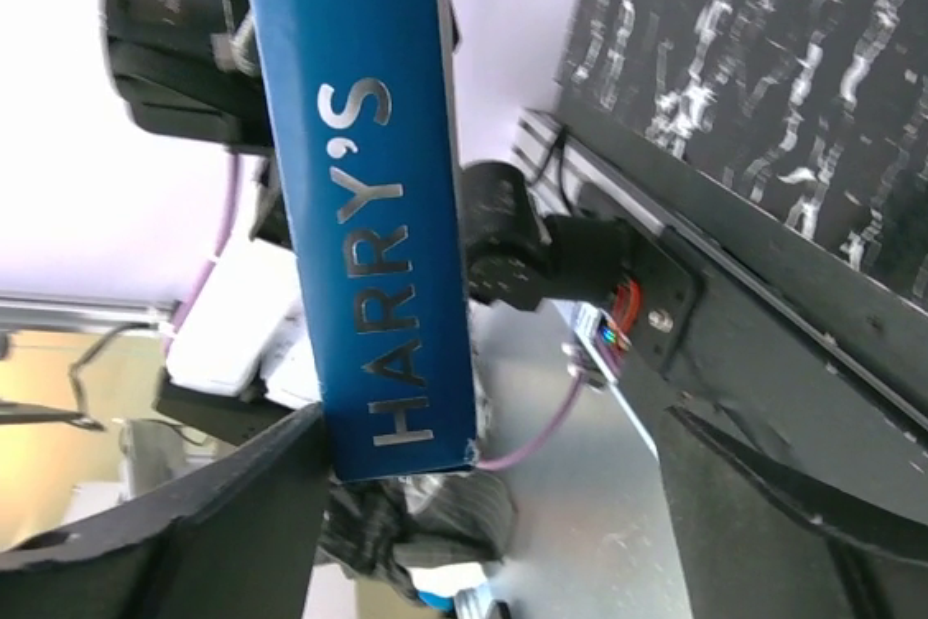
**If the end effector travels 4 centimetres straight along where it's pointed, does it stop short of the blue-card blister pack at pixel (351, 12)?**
Nope.

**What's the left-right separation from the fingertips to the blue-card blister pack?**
2.3 centimetres to the left.

